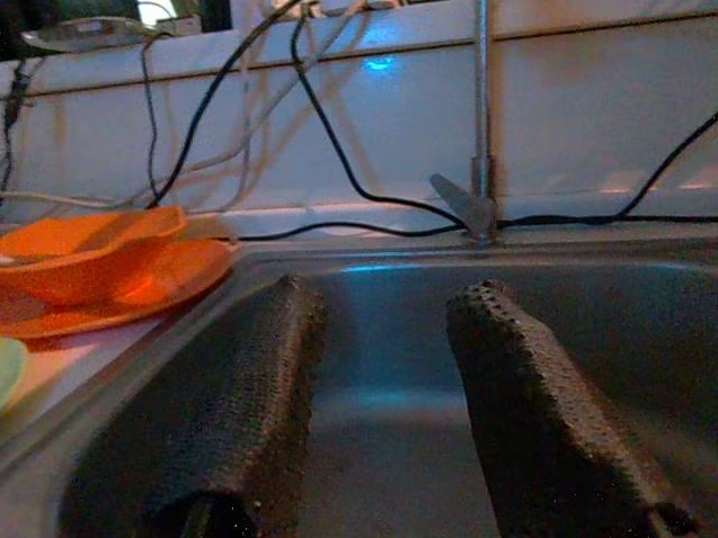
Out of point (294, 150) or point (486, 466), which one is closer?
point (486, 466)

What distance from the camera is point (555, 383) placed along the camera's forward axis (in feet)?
0.214

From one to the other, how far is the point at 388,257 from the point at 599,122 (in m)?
0.243

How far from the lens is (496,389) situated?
0.076m

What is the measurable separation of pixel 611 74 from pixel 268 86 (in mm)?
336

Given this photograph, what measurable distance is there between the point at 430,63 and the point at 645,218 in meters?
0.266

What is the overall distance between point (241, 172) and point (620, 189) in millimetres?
412

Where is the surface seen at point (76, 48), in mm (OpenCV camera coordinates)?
(-299, -233, 469)

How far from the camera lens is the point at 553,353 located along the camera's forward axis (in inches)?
2.79

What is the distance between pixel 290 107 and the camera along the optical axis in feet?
1.578

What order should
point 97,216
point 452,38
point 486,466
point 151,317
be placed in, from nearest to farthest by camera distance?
point 486,466 < point 151,317 < point 452,38 < point 97,216

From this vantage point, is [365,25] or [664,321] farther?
[365,25]

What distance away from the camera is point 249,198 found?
539 mm

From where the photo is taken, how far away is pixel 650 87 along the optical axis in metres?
0.405

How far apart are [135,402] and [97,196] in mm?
382

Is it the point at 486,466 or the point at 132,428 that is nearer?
the point at 486,466

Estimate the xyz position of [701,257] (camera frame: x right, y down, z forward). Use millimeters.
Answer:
(283, -10, 365)

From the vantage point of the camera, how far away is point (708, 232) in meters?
0.409

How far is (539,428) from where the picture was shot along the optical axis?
6.4cm

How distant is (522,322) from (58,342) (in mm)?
369

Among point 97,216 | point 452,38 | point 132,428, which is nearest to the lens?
point 132,428

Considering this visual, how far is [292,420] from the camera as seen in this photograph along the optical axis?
0.065 metres

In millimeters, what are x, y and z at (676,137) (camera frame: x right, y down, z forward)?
(302, -125, 418)
